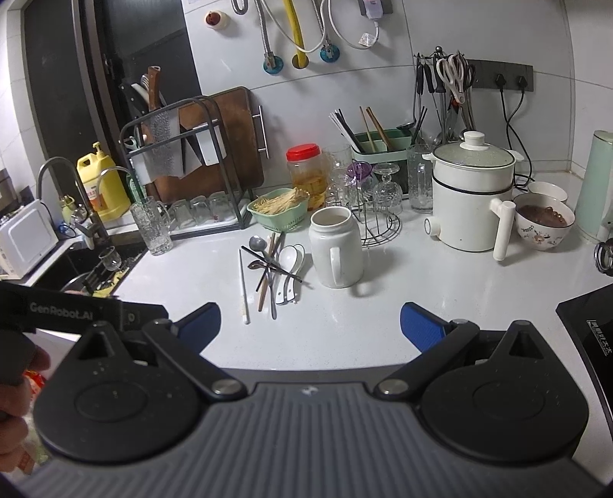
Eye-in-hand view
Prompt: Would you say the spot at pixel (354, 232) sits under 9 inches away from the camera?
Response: no

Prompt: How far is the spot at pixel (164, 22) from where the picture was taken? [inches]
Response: Approximately 26.6 inches.

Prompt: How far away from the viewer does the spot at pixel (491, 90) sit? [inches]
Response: The camera is 24.5 inches from the spot at pixel (491, 90).

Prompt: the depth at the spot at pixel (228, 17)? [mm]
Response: I'd estimate 592 millimeters.

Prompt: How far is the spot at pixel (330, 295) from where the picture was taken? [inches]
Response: 19.0 inches, roughly.

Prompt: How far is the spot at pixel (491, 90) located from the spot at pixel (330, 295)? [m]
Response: Around 0.738 meters, point to point.

